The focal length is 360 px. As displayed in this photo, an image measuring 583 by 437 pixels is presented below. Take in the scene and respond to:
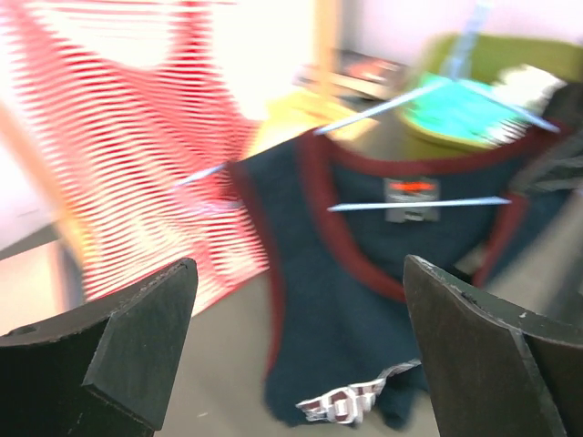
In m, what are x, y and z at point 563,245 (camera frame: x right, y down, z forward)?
(0.417, 0.041, 0.549)

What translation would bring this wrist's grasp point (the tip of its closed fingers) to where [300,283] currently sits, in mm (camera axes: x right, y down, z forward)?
(3, 39, 175)

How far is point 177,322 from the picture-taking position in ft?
0.415

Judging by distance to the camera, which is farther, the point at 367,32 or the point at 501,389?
the point at 367,32

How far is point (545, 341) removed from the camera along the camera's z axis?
2.45 inches

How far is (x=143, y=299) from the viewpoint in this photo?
3.94 inches

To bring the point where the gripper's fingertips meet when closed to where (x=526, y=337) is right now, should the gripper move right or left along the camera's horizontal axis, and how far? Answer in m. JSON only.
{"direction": "right", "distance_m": 0.043}

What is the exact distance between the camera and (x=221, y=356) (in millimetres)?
463

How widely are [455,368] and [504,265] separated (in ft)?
0.916

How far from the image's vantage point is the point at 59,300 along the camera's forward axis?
503mm

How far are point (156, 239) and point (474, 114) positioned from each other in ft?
1.864

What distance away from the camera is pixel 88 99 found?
0.473 metres

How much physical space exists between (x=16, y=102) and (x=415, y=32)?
81.2 centimetres

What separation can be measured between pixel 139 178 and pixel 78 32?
0.655 ft

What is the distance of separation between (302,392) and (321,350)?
0.157 feet

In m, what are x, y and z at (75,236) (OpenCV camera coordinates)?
(-0.327, 0.025, 0.522)

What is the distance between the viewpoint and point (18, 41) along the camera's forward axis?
0.426 meters

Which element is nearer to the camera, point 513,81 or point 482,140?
point 482,140

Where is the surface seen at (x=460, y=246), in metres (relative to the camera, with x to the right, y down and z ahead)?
(0.154, 0.025, 0.332)

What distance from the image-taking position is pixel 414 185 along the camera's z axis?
0.316 meters

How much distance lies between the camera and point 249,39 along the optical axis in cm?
77.0

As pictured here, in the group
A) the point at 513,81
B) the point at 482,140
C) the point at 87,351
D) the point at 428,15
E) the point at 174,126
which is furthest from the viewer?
the point at 428,15

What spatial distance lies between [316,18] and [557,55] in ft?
1.483

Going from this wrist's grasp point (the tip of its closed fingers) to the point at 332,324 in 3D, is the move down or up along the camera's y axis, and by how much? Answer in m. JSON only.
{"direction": "down", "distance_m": 0.077}

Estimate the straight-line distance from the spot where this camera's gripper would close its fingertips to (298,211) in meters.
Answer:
0.152

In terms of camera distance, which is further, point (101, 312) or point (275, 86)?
point (275, 86)

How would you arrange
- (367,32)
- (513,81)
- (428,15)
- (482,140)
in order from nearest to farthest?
1. (482,140)
2. (513,81)
3. (428,15)
4. (367,32)
